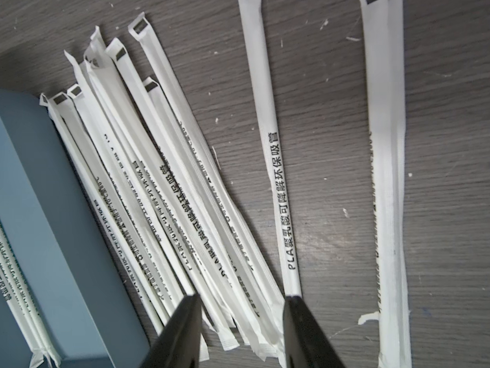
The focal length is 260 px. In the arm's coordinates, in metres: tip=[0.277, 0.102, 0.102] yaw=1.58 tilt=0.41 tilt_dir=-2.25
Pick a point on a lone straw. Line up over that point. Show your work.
Lone straw: at (276, 180)
Going straight down, the gripper lands at: (295, 207)
Gap right in the image ≈ -0.013 m
Gap up in the image ≈ 0.018 m
Image right, in the arm's axes = (cos(yaw), sin(yaw)) = (cos(1.58), sin(1.58)) = (-0.009, 1.000)
Image up, in the arm's axes = (-sin(yaw), cos(yaw)) = (-1.000, -0.009)
Move = gap right · image right + gap up · image up = -0.013 · (-0.009, 1.000) + 0.018 · (-1.000, -0.009) = (-0.018, -0.013) m
Target = tip + move = (0.277, 0.102) + (-0.018, -0.013) = (0.259, 0.089) m
Length of the move = √((-0.018)² + (-0.013)²) = 0.022 m
Already lined up (within 0.02 m)? 0.022 ≥ 0.02, so no
